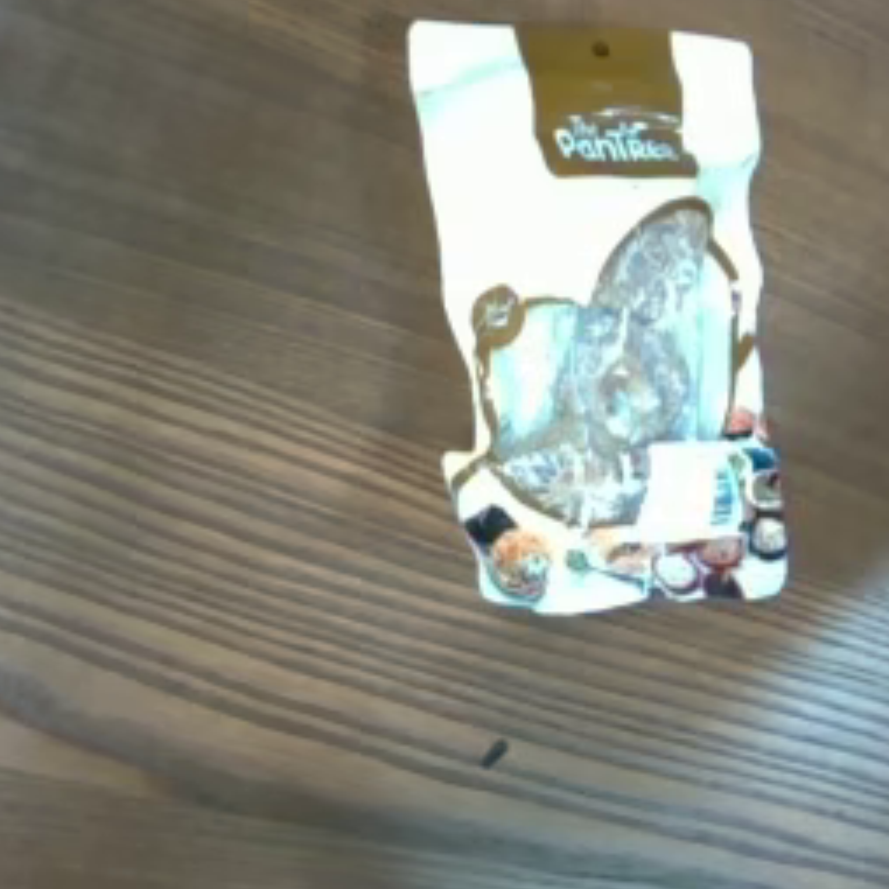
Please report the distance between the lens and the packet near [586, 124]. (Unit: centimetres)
About 42.8 centimetres from the camera.

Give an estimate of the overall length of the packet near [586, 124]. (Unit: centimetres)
22.3 centimetres, roughly.

